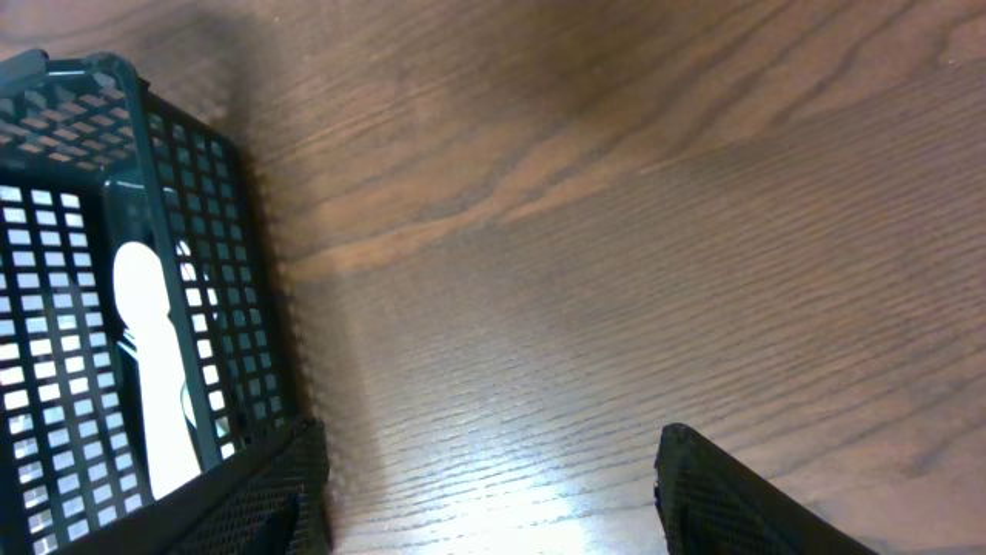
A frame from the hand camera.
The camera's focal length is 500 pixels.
Is the target, the black basket at (120, 176), left or right of where the fingers are?
A. left B. right
A
How far must the jaws travel forward to reach the level of the black basket at (120, 176)?
A. 45.0 centimeters B. 23.4 centimeters
B
